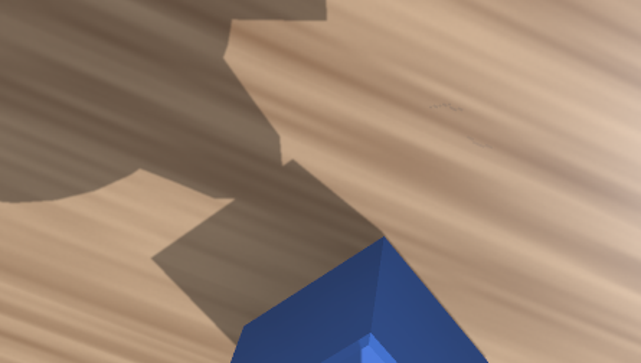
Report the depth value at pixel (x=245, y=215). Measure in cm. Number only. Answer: 15.9
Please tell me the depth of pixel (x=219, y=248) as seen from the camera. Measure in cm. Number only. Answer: 16.3
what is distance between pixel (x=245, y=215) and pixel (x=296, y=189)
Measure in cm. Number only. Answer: 1.0
